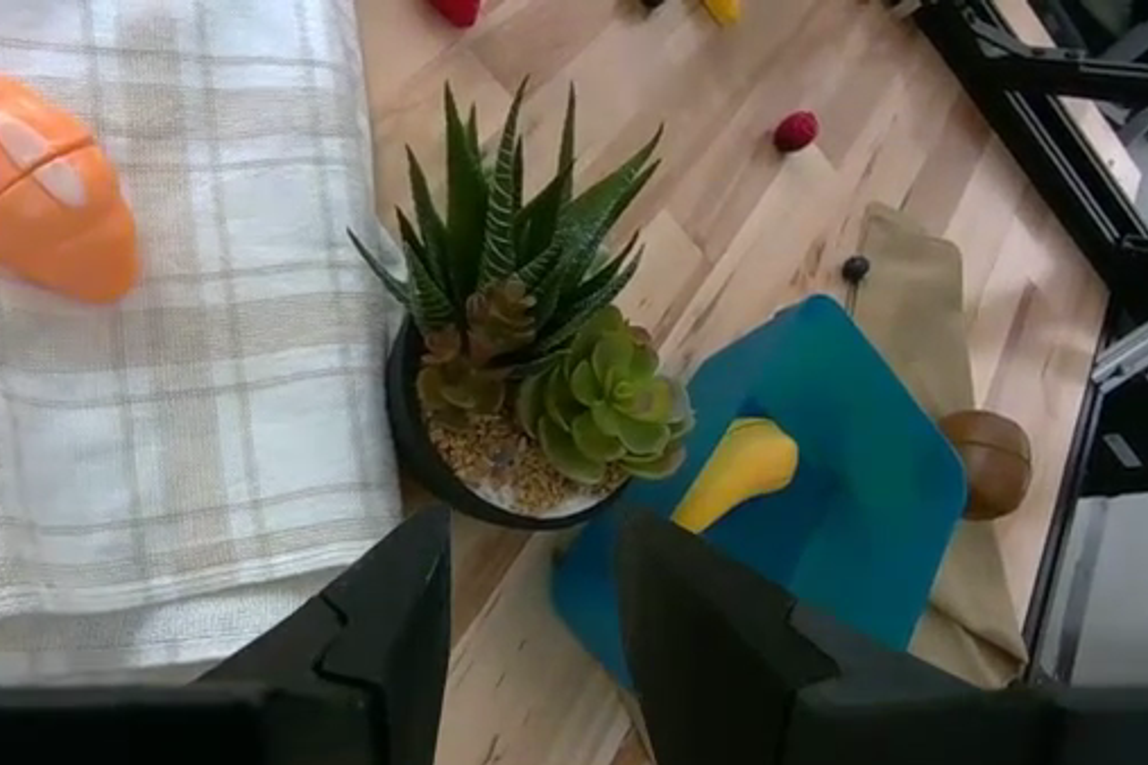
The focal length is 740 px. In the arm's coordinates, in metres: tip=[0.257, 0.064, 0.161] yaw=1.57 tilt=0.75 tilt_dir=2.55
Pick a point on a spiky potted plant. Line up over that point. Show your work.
Spiky potted plant: at (535, 408)
Going straight down, the gripper lands at: (304, 577)
Gap right in the picture: about 0.066 m
Gap up in the picture: about 0.055 m
Picture right, in the arm's axes = (cos(yaw), sin(yaw)) = (cos(1.57), sin(1.57)) = (0.001, 1.000)
Picture up, in the arm's axes = (-sin(yaw), cos(yaw)) = (-1.000, 0.001)
Move = gap right * picture right + gap up * picture up = 0.066 * (0.001, 1.000) + 0.055 * (-1.000, 0.001) = (-0.055, 0.066) m
Target = tip + move = (0.257, 0.064) + (-0.055, 0.066) = (0.202, 0.130) m
Length of the move = sqrt((-0.055)^2 + 0.066^2) = 0.086 m
Lined up before the move (within 0.02 m)? 0.086 >= 0.02, so no
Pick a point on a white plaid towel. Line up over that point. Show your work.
White plaid towel: at (69, 483)
Going straight down, the gripper lands at: (304, 577)
Gap right in the picture: about -0.070 m
Gap up in the picture: about 0.026 m
Picture right, in the arm's axes = (cos(yaw), sin(yaw)) = (cos(1.57), sin(1.57)) = (0.001, 1.000)
Picture up, in the arm's axes = (-sin(yaw), cos(yaw)) = (-1.000, 0.001)
Move = gap right * picture right + gap up * picture up = -0.070 * (0.001, 1.000) + 0.026 * (-1.000, 0.001) = (-0.026, -0.070) m
Target = tip + move = (0.257, 0.064) + (-0.026, -0.070) = (0.231, -0.006) m
Length of the move = sqrt((-0.026)^2 + (-0.070)^2) = 0.075 m
Lined up before the move (within 0.02 m)? 0.075 >= 0.02, so no
